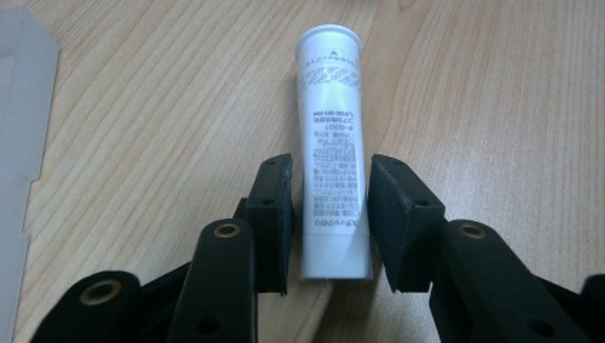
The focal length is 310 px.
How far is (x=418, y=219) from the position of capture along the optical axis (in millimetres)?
69

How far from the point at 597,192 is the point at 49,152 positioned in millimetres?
208

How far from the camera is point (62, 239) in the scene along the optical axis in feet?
0.350

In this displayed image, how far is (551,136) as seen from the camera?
0.121 metres

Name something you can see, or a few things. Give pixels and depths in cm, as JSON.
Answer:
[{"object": "white tube", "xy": [331, 143], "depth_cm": 9.8}, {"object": "wooden table", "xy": [143, 107], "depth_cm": 13.0}]

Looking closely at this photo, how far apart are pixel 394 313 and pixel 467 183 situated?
5.4 centimetres

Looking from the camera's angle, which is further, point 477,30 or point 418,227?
point 477,30

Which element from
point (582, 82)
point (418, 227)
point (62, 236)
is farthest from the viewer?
point (582, 82)

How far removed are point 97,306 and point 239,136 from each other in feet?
0.264

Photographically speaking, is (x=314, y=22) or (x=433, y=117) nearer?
(x=433, y=117)

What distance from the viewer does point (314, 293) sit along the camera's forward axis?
0.322ft

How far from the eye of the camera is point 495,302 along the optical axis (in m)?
0.050

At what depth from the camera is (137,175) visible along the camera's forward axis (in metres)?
0.117

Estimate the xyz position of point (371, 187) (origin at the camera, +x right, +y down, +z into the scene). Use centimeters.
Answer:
(2.1, 0.5, 9.4)

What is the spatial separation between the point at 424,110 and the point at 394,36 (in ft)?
0.142

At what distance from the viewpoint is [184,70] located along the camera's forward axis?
138 mm

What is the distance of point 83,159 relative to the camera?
4.72 inches

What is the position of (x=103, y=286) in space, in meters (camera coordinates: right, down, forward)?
(-0.037, 0.022, 0.057)
